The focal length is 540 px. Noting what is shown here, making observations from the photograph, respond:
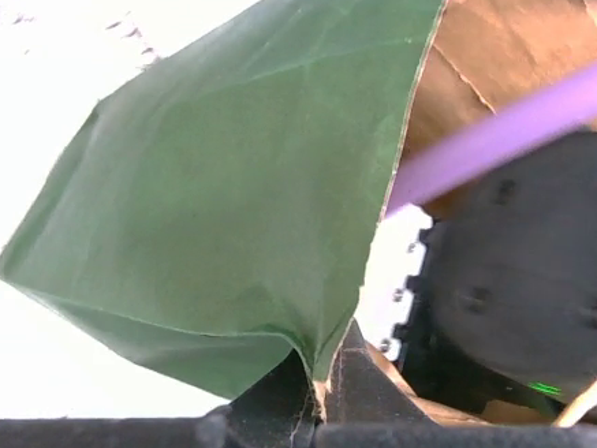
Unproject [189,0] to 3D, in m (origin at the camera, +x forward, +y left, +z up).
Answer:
(0.388, 0.074, 0.153)

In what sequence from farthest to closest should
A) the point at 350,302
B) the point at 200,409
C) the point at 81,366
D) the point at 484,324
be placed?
the point at 200,409 → the point at 81,366 → the point at 484,324 → the point at 350,302

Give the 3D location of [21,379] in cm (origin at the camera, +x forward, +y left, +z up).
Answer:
(32.1, 16.0, -9.0)

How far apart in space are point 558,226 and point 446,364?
0.108 m

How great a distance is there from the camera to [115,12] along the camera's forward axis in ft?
1.191

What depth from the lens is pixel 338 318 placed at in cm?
9.0

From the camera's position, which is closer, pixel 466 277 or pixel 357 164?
pixel 357 164

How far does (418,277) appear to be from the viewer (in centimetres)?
20.0

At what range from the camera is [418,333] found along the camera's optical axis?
20.1cm

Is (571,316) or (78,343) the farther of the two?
(78,343)

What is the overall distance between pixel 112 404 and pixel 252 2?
11.74 inches

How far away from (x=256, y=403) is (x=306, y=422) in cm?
1.2

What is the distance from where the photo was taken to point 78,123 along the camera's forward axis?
0.347 m

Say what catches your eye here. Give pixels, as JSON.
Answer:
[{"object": "green paper bag", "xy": [230, 201]}]

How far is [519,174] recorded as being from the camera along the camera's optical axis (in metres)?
0.122

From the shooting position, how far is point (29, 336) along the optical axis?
12.78 inches

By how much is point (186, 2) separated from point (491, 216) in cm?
32.6

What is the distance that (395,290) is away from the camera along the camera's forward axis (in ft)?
0.647
